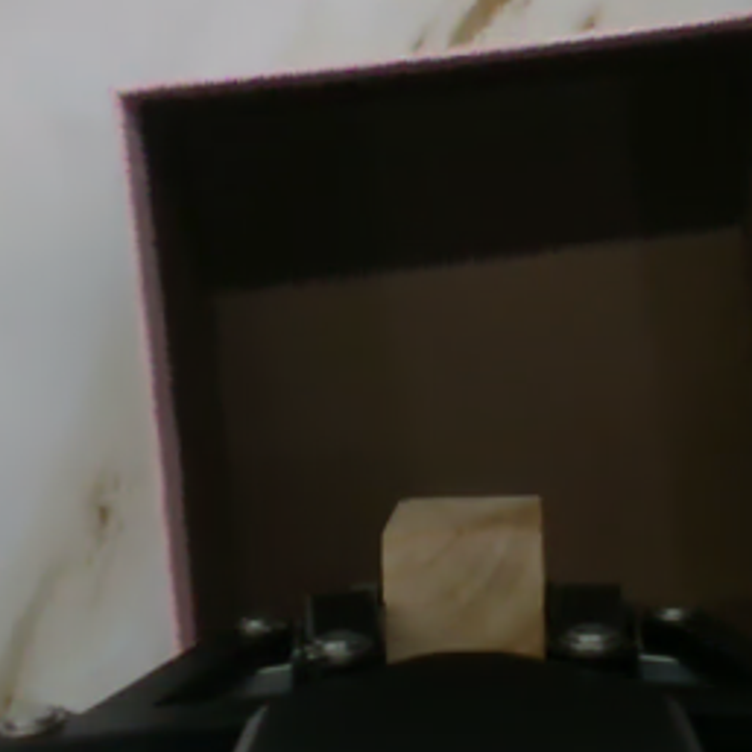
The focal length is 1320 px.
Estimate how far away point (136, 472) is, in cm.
34.1
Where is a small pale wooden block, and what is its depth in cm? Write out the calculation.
Pixel: (463, 545)
Endpoints: (384, 579), (542, 579)
Apparent size = 542 − 384 = 158 px
Real size ≈ 1.7 cm
Depth = focal length × real size ÷ apparent size = 1320 × 1.7 ÷ 158 = 14.2 cm
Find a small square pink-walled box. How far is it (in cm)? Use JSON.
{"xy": [484, 282], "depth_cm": 34.2}
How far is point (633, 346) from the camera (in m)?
0.343
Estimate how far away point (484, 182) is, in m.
0.342
